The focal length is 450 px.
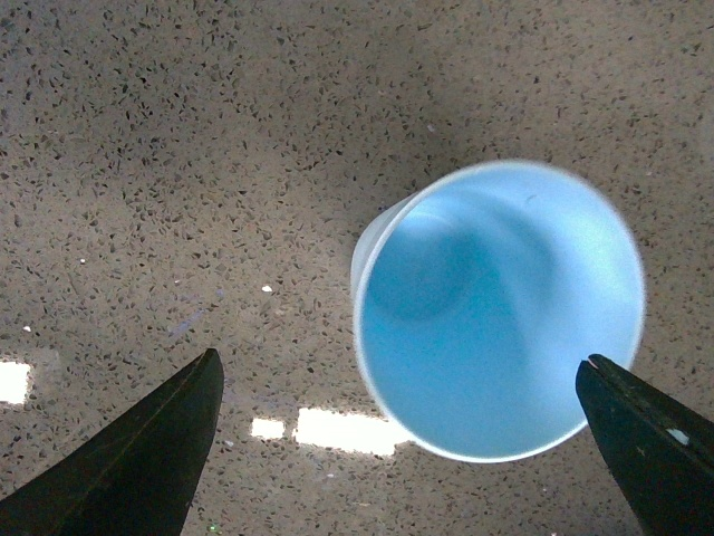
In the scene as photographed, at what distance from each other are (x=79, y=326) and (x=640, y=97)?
0.257 meters

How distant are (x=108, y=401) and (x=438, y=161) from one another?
169 millimetres

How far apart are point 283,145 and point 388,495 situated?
164mm

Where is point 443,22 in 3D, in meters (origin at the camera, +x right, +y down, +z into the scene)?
(0.035, -0.101, 0.178)

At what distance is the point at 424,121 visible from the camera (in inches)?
7.20

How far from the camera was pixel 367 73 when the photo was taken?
6.94 inches

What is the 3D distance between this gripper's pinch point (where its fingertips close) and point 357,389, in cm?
10.1

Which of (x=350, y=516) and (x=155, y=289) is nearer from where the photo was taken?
(x=155, y=289)

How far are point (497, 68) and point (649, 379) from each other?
0.547 ft

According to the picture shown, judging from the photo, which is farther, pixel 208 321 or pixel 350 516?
pixel 350 516

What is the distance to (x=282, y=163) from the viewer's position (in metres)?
0.177

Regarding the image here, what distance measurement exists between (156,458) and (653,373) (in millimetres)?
233

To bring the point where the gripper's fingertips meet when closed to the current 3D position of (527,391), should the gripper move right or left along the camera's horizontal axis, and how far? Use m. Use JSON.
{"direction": "right", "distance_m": 0.040}

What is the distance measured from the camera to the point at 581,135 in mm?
194

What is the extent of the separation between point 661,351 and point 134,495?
0.780ft

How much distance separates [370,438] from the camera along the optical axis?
7.95 inches

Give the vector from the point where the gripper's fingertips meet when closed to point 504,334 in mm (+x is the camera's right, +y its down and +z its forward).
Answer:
(43, 0, 53)

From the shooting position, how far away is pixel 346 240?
7.31 inches

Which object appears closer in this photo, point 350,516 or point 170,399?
point 170,399

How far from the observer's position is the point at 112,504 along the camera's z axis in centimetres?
6.3

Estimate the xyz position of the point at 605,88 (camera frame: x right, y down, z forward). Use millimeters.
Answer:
(108, -81, 193)

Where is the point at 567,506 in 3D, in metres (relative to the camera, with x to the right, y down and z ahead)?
(0.107, 0.117, 0.223)

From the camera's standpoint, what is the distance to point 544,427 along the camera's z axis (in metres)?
0.113

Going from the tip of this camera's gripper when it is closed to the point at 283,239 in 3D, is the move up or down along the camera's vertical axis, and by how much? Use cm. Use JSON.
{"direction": "up", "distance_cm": 3.5}

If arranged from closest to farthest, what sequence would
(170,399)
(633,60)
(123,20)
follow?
1. (170,399)
2. (123,20)
3. (633,60)

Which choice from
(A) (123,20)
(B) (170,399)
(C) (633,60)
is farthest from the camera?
(C) (633,60)

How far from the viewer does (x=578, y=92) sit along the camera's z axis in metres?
0.191
